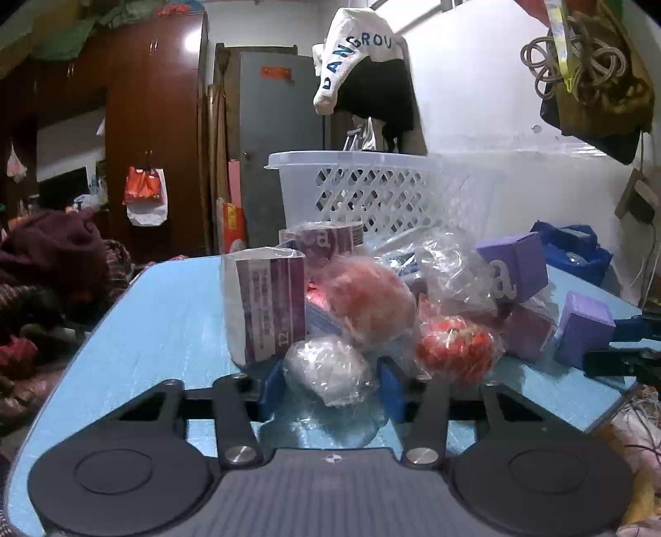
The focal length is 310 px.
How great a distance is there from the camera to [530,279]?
0.170m

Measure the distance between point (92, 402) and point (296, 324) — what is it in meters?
0.133

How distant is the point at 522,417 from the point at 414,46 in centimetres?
161.2

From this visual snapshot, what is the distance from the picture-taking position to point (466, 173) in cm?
29.7

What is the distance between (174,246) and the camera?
83.69 inches

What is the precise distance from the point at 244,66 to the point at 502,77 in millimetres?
2227

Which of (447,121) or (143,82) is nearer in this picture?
(447,121)

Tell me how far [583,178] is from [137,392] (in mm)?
952

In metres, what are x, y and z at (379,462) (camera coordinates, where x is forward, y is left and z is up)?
(0.061, -0.011, -0.038)

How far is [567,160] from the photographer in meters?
0.600

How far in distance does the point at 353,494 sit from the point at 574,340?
19.6 centimetres

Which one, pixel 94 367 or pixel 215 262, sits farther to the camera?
pixel 215 262

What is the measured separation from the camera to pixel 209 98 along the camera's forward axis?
6.877 ft

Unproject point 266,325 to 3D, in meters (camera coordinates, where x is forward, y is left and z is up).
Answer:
(0.169, 0.036, -0.018)

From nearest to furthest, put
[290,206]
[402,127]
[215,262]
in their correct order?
[290,206] < [215,262] < [402,127]

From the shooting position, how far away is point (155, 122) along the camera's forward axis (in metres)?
1.746

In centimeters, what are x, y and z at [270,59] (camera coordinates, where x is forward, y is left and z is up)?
(206.1, 52.5, 203.7)

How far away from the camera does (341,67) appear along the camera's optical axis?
3.261 ft

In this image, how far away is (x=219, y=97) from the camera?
85.21 inches

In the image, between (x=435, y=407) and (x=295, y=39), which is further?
(x=295, y=39)

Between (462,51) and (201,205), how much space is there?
1970mm

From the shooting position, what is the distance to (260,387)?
10.4 cm

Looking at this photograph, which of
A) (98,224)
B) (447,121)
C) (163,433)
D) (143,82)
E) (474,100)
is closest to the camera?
(163,433)
